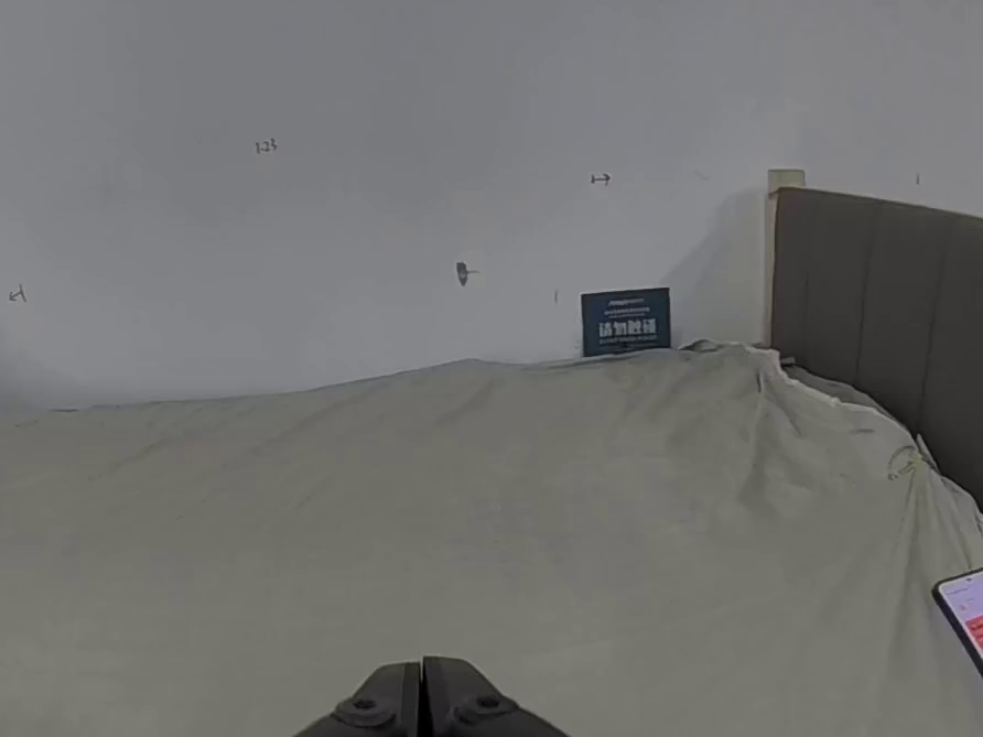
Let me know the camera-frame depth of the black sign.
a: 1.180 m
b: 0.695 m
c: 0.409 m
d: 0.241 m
a: 1.180 m
